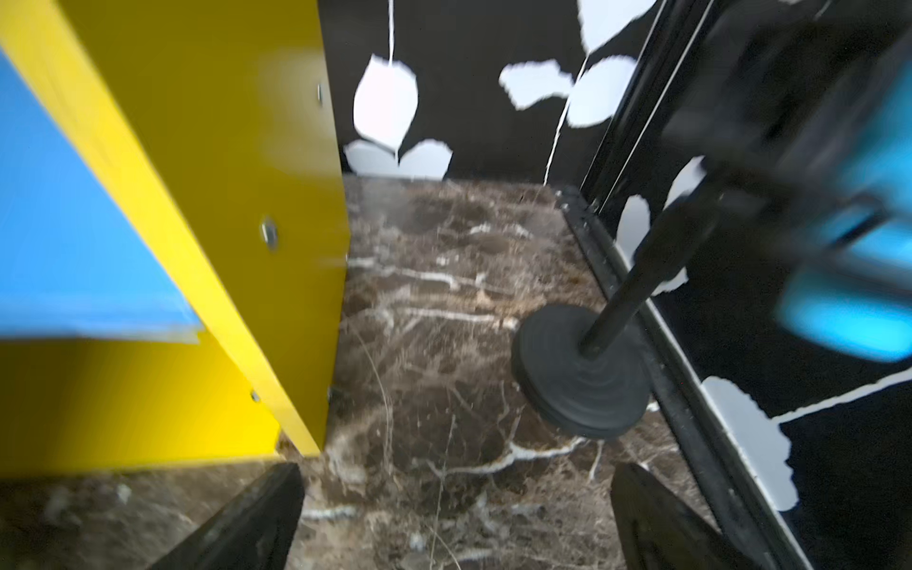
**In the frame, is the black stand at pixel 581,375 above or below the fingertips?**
above

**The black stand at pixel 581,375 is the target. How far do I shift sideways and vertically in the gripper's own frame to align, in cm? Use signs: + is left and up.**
-9.5, -7.1

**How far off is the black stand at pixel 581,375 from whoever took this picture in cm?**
23.9

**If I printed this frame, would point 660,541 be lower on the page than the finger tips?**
yes

